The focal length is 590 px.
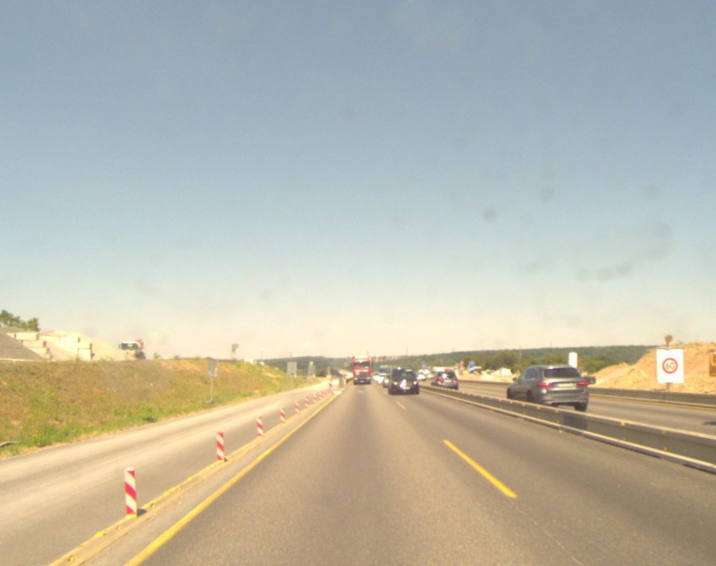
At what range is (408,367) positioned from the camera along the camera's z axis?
42.8 metres

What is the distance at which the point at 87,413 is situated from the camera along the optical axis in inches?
944

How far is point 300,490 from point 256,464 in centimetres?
276

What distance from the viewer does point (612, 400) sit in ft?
89.7

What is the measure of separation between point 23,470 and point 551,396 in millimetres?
14213

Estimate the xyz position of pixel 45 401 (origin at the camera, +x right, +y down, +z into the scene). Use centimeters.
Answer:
(-1225, 470, 2257)

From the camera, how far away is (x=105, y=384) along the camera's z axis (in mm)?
29365

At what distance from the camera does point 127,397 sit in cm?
2943

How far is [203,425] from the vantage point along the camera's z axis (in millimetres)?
19711

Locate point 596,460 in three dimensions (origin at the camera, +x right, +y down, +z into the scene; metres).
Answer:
(4.17, 3.14, 9.97)

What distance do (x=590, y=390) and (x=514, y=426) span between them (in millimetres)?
3530

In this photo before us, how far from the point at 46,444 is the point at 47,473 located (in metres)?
5.96

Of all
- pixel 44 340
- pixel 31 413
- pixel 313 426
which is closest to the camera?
pixel 313 426

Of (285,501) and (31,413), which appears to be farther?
(31,413)

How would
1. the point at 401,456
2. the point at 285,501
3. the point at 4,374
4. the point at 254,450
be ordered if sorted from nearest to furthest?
the point at 285,501 < the point at 401,456 < the point at 254,450 < the point at 4,374

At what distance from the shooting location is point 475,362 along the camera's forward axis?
73374mm

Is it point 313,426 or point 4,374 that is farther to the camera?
point 4,374

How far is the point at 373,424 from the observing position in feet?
58.7

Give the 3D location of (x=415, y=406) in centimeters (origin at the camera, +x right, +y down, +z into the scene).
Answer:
(261, 574, 2640)

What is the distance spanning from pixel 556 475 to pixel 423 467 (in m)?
2.23

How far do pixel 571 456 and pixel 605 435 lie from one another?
1.49 meters

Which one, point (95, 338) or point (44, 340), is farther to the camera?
point (95, 338)

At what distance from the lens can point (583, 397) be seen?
1768 centimetres
